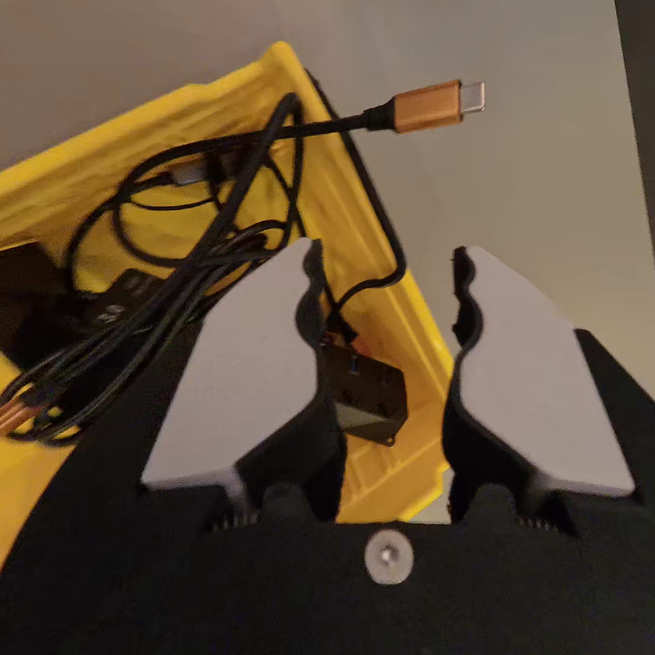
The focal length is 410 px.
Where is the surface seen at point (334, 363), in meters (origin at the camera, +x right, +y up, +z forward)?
(0.006, -0.019, 0.244)

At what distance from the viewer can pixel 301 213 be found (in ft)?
0.80

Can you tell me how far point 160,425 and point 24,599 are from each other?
0.03 meters

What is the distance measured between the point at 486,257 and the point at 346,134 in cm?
7.1

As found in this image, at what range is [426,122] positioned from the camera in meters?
0.11

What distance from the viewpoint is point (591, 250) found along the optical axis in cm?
30.4

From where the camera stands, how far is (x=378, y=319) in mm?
253

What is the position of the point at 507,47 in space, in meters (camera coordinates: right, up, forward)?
(0.119, 0.186, 0.232)

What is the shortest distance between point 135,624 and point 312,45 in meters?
0.25

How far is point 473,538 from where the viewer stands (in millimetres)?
53

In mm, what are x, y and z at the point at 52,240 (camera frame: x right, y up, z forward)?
(-137, 48, 227)

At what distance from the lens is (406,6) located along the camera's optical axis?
215mm

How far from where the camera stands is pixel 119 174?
0.589 feet

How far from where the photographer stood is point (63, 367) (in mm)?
159

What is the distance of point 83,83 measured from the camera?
0.21m
